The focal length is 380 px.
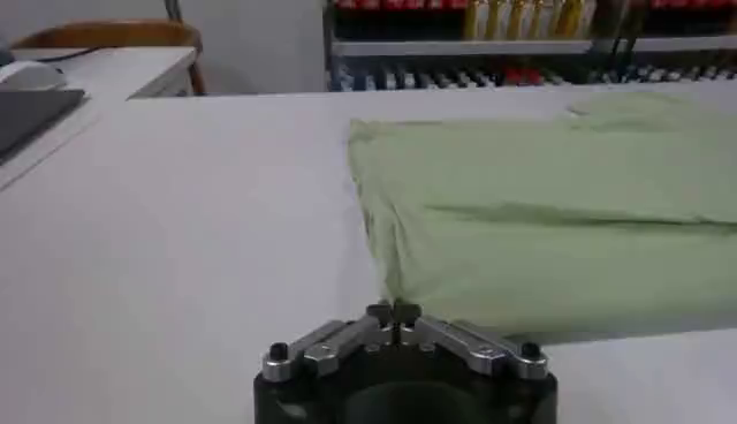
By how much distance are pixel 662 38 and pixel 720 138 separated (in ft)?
3.778

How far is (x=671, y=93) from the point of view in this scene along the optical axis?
59.6cm

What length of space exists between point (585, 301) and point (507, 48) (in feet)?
4.054

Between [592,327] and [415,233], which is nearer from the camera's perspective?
[592,327]

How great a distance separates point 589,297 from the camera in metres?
0.241

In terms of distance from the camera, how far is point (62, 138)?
0.443 m

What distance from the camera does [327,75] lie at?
3.860 ft

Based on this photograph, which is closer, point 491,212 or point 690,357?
point 690,357

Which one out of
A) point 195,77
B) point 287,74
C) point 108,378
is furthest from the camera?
point 287,74

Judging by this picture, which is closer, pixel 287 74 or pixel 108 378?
pixel 108 378

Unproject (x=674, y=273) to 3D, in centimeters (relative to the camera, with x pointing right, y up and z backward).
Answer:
(21.0, -3.9, -26.0)

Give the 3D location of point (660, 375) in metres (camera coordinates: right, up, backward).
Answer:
(0.153, -0.083, -0.198)

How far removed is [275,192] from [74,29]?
145.7cm

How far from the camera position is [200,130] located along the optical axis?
46.6 cm

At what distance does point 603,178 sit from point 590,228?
0.326 ft

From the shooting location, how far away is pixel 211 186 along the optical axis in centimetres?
35.7

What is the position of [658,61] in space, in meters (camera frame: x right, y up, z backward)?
(1.177, 0.633, -1.538)

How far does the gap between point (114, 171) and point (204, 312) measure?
239 millimetres

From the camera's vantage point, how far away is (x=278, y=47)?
1.721m

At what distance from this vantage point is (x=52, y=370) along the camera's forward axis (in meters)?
0.199

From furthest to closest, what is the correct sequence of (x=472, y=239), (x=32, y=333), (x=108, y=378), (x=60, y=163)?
(x=60, y=163) > (x=472, y=239) > (x=32, y=333) > (x=108, y=378)

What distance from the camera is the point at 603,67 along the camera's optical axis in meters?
1.283

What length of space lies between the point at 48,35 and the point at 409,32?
1183mm
